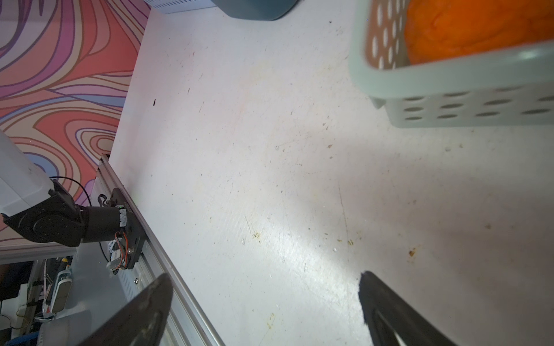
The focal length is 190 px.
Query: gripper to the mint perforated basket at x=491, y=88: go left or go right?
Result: right
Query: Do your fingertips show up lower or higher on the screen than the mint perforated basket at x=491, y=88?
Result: lower
